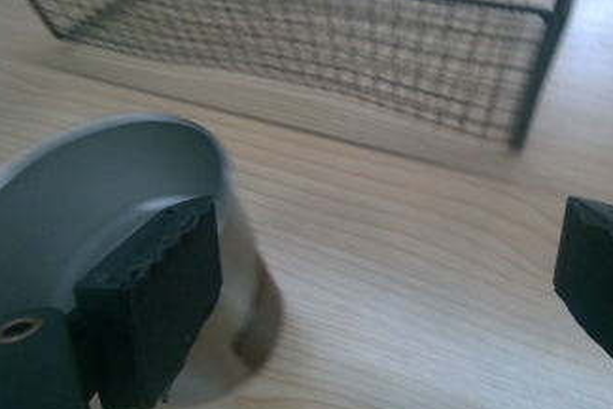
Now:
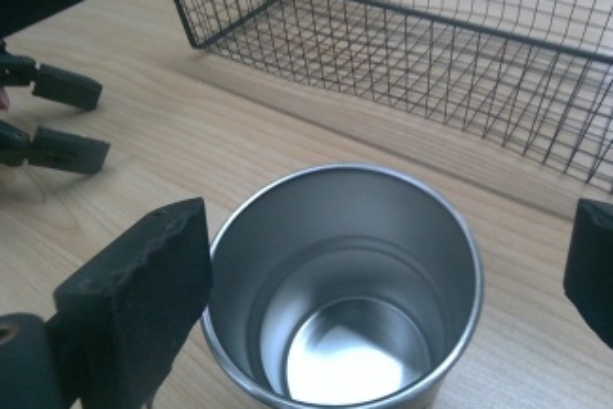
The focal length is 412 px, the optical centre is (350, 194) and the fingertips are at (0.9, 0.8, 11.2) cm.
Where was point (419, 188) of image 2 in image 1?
[192, 129]
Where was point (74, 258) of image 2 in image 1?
out of view
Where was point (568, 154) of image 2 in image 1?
[424, 99]
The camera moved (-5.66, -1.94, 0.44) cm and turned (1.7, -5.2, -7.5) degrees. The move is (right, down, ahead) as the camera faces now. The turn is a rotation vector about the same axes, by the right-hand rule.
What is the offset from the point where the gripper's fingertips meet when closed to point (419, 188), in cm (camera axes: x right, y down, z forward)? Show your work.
In image 1: (192, 129)
Lens distortion: small
Corrected for the turn = (192, 129) rotated by (-1.7, 5.2, 7.5) degrees = (243, 126)
Parallax in x = 243 - 419 = -176 px
Pixels from centre = 243 - 350 = -107 px
Depth = (focal length * move right - pixels from centre * move ahead) / parallax = (412 * (-5.66) - (-107) * 0.44) / (-176) = (-2331.92 - (-47.08)) / (-176) = -2284.84 / (-176) = 13.0 cm
Right of the camera = (x - centre x) * depth / focal length = (419 - 350) * 13.0 / 412 = 2.2 cm
Down from the camera = (y - centre y) * depth / focal length = (188 - 194) * 13.0 / 412 = -0.2 cm
From the fingertips = (right, down, depth) - fingertips = (2.2, -0.2, 13.0) - (0.9, 0.8, 11.2) = (1.3, -1.0, 1.8) cm
Between the fingers? no
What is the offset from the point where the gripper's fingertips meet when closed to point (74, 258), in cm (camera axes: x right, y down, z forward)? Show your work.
In image 1: out of view, so can't triangulate
Estimated depth ~ 22.8 cm
Right of the camera = (x - centre x) * depth / focal length = (74 - 350) * 22.8 / 412 = -15.3 cm
Down from the camera = (y - centre y) * depth / focal length = (258 - 194) * 22.8 / 412 = 3.5 cm
From the fingertips = (right, down, depth) - fingertips = (-15.3, 3.5, 22.8) - (0.9, 0.8, 11.2) = (-16.2, 2.7, 11.6) cm
Between the fingers? no
